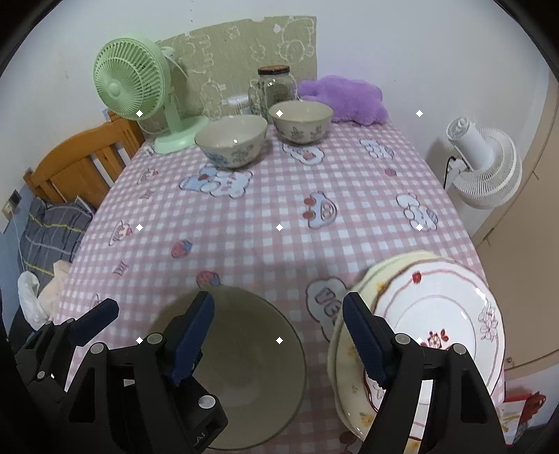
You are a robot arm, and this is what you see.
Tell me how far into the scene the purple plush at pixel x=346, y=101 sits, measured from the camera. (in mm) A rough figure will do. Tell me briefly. That's 406 millimetres.
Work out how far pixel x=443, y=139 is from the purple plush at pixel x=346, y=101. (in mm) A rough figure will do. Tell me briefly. That's roughly 443 millimetres.
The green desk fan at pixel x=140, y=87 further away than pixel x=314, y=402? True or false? true
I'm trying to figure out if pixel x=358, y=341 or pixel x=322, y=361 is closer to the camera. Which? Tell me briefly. It looks like pixel x=358, y=341 is nearer.
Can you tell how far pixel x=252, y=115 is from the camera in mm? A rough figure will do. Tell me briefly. Maybe 344 millimetres.
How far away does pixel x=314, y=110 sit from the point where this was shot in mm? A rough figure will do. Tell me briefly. I'd say 380 millimetres.
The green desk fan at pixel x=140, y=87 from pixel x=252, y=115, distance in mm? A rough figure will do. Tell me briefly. I'd say 229 millimetres.
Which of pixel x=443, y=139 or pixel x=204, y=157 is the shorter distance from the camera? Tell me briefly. Pixel x=204, y=157 is closer to the camera.
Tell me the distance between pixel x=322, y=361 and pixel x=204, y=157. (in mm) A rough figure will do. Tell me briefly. The distance is about 406 millimetres.
